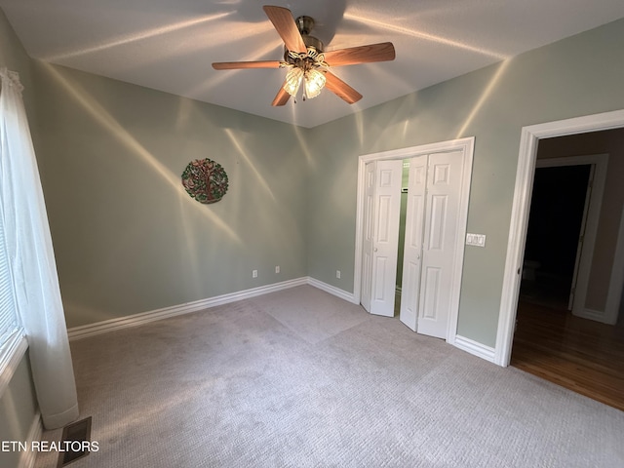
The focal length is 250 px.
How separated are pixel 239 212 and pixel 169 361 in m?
2.00

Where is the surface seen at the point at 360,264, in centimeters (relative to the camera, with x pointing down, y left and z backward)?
(45, -70, -360)

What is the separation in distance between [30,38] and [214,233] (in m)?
2.29

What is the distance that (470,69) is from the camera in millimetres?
2314

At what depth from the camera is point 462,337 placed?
2537mm

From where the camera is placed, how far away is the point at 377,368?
223cm

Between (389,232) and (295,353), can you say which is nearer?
(295,353)

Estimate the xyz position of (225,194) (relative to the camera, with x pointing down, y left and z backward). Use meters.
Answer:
(-0.55, 1.19, -3.43)

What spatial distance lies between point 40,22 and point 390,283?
3928 mm

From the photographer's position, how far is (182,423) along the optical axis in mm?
1648

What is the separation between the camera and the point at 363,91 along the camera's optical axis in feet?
9.12

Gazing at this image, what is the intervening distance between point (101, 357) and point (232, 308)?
4.62 feet

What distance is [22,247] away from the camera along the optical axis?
4.78ft

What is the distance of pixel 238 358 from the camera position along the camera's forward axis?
2.34m

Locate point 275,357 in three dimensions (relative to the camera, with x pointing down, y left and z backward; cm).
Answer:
(117, 35, -235)

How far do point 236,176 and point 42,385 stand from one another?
106 inches

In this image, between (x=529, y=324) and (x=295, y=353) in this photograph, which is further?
(x=529, y=324)

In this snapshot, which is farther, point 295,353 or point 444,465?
point 295,353

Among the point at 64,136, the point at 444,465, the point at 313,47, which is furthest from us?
the point at 64,136

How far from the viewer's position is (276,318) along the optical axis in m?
3.13

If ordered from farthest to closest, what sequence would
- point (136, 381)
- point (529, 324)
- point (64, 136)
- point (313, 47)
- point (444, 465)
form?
point (529, 324)
point (64, 136)
point (136, 381)
point (313, 47)
point (444, 465)

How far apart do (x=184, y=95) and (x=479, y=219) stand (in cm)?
352

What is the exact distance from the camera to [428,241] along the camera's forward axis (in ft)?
9.09
